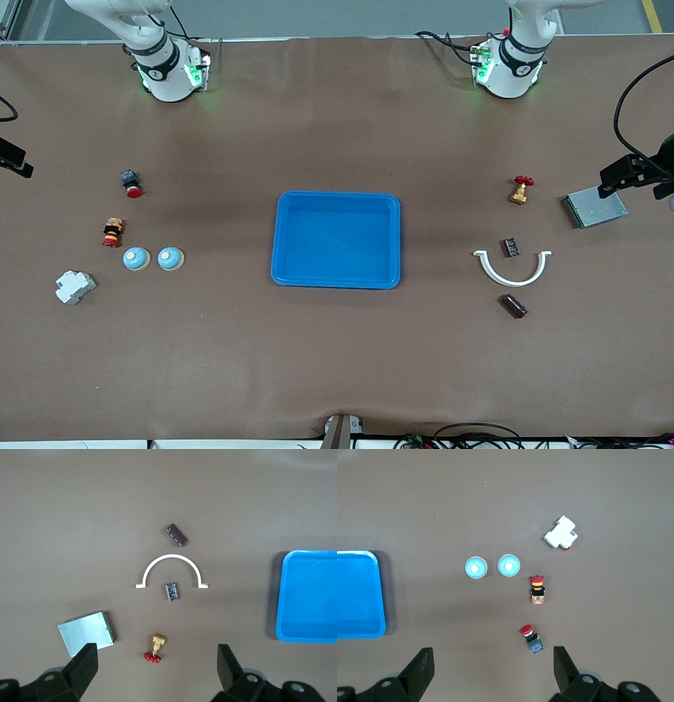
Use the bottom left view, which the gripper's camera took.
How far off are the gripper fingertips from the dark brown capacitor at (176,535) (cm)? 41.8 centimeters.
